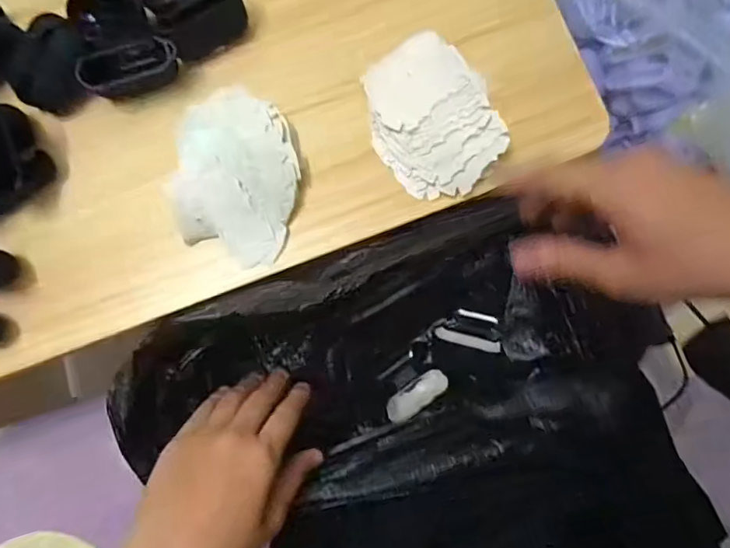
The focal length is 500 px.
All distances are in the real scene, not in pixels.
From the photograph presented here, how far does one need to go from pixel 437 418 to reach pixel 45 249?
0.32m

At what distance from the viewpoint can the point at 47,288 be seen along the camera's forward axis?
0.37 m

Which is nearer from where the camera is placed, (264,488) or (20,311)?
(264,488)

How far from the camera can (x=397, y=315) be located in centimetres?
46.0

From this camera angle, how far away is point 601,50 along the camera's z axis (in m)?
0.59

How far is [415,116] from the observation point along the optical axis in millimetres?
357

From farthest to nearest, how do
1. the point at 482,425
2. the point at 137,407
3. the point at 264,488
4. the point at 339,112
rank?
1. the point at 339,112
2. the point at 482,425
3. the point at 137,407
4. the point at 264,488

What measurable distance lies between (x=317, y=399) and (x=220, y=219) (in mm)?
169

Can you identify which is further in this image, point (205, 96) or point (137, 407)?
point (205, 96)

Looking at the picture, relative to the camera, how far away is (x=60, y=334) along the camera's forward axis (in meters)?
0.38

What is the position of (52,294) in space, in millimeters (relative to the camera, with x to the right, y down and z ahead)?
(-231, 15, 375)

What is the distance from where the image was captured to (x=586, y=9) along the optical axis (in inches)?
22.80

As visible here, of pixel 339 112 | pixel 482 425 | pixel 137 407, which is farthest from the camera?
pixel 339 112

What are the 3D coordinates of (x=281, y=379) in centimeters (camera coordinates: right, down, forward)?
(-5.9, 7.5, 35.6)

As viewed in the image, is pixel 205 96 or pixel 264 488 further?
pixel 205 96

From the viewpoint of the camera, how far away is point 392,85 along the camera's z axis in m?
0.36

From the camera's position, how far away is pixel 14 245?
0.36 meters

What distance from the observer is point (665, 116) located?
606 mm

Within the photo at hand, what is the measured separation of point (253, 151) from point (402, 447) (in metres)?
0.24

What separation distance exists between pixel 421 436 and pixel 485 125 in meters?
0.23

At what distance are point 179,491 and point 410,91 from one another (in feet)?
0.96

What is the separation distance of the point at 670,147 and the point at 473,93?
0.43 m

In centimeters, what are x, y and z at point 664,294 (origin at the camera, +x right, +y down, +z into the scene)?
(13.8, 1.0, 22.6)
